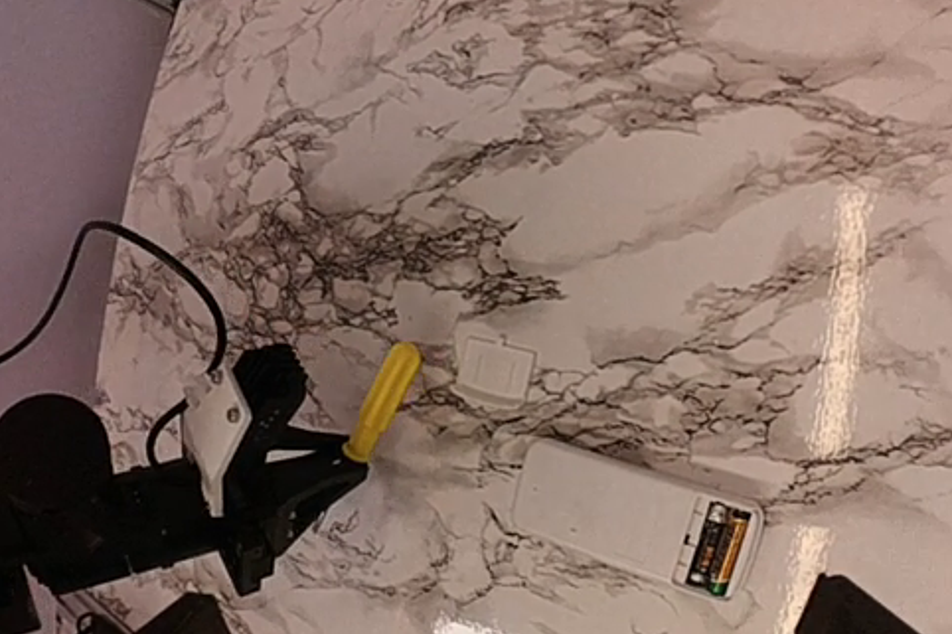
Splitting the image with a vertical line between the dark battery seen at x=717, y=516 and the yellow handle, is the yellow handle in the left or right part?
left

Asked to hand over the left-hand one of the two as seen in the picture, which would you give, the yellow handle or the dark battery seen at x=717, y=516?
the yellow handle

